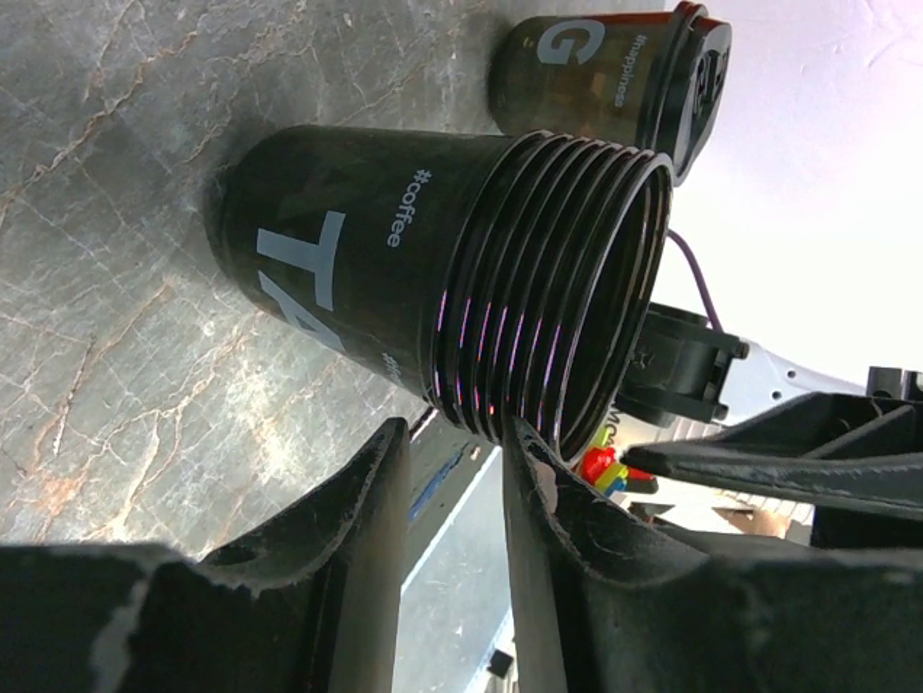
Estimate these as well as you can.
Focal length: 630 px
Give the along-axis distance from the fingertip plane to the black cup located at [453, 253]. 2.9cm
